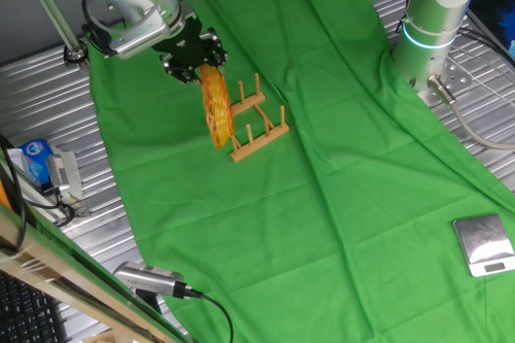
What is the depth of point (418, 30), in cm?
105.1
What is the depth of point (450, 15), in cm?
99.7
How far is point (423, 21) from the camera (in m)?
1.022
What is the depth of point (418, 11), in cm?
101.7
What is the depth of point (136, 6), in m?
0.676
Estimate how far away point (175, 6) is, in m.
0.723
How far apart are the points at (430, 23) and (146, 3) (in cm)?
60.2
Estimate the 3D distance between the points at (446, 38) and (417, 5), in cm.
11.1
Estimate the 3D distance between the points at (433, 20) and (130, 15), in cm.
61.8
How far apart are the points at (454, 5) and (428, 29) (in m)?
0.079
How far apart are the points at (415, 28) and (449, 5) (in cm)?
10.1
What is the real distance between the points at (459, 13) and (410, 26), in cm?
11.0
